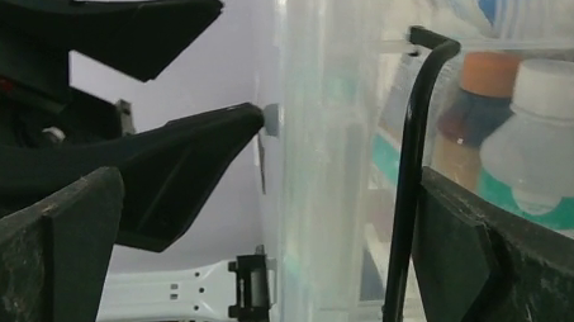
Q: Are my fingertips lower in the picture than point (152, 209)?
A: No
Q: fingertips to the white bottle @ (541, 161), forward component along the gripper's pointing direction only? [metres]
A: About 0.023 meters
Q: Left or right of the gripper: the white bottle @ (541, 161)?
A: Right
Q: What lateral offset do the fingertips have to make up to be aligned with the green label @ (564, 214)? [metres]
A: Right: 0.113 meters
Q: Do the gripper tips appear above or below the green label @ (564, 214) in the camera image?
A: Above
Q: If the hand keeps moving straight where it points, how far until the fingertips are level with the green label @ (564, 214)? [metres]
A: About 0.007 meters
